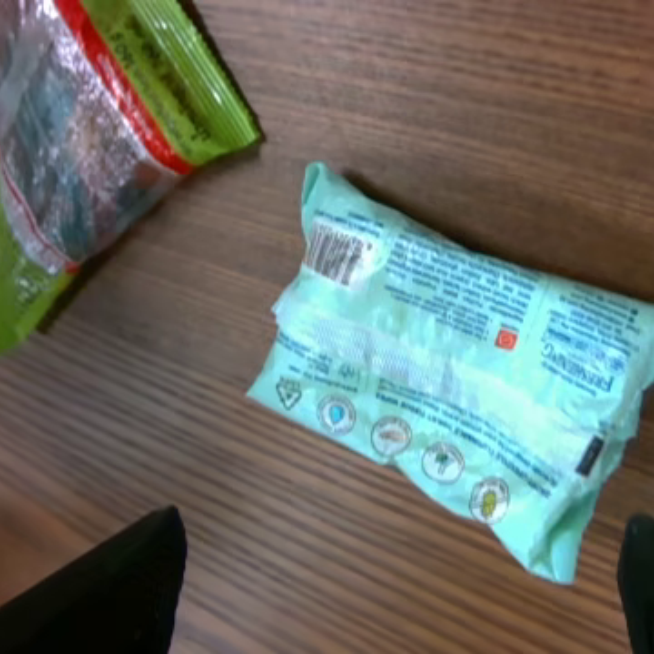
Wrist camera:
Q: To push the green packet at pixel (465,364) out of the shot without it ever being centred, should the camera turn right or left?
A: left
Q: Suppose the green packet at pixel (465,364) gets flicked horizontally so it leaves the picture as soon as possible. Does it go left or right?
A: right
